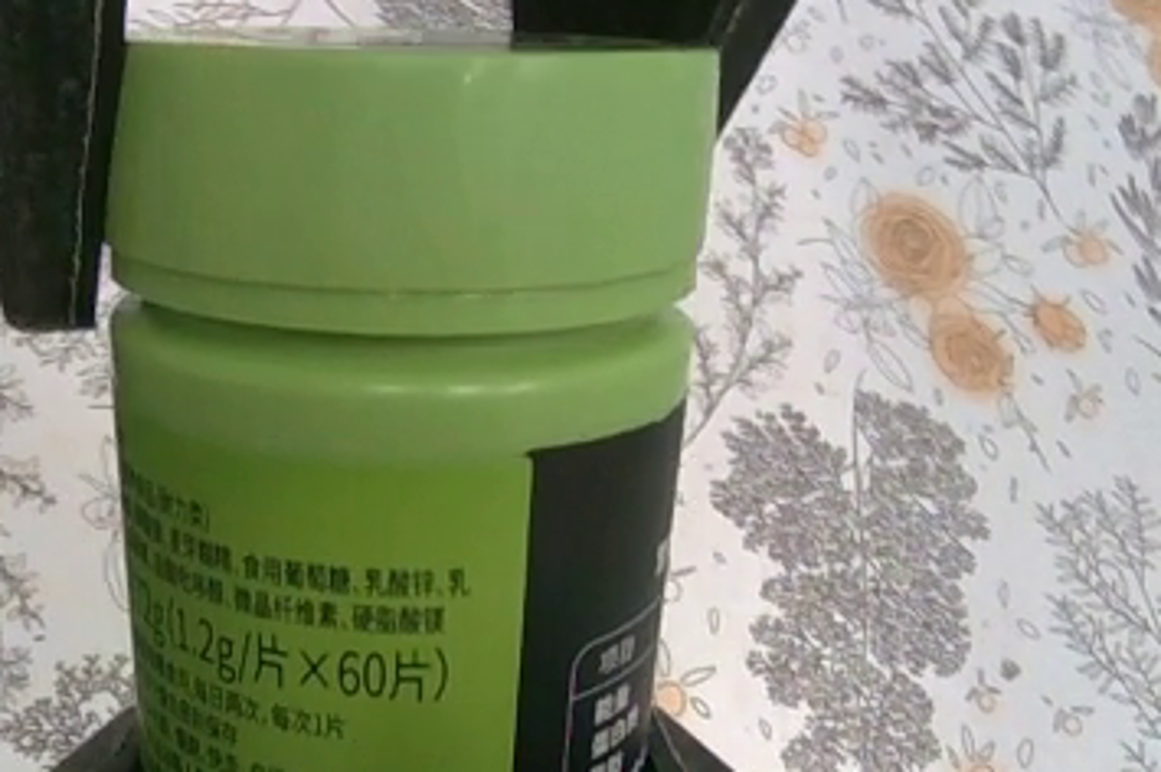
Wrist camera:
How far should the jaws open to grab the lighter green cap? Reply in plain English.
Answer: The lighter green cap is approximately 1.9 cm in width.
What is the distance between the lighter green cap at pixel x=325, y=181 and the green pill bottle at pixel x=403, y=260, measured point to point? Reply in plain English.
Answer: The estimated distance from the green pill bottle at pixel x=403, y=260 to the lighter green cap at pixel x=325, y=181 is 0.7 cm.
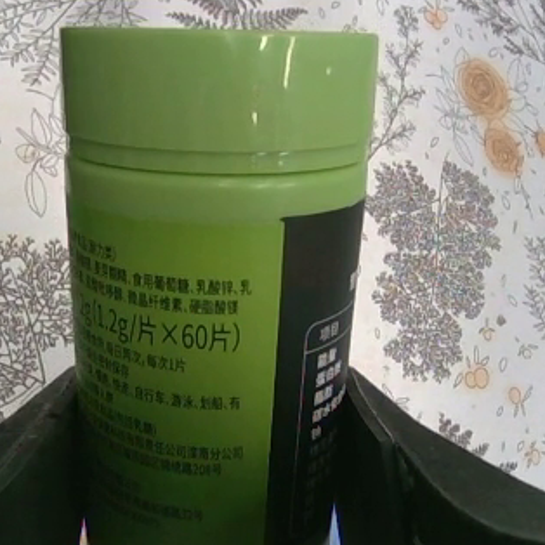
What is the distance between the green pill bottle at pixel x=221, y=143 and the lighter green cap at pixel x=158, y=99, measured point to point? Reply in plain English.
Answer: The estimated distance from the lighter green cap at pixel x=158, y=99 to the green pill bottle at pixel x=221, y=143 is 1.0 cm.
